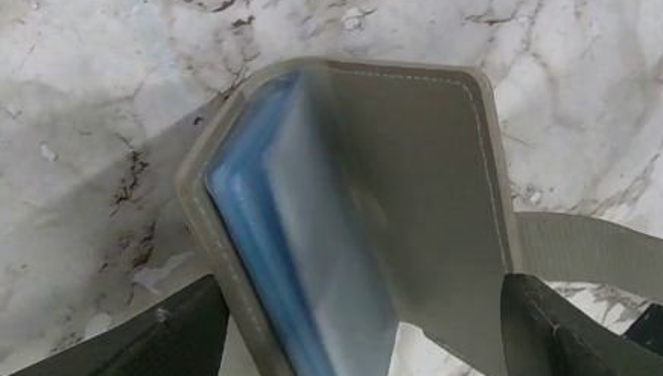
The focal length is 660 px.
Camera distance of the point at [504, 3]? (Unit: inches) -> Around 9.8 in.
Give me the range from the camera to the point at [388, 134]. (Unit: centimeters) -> It's 17.3 cm away.
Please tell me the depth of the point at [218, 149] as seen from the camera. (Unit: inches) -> Around 5.8 in.
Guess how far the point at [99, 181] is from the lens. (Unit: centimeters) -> Estimated at 17.9 cm.
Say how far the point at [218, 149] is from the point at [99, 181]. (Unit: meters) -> Roughly 0.048 m.
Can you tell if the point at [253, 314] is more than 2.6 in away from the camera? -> yep
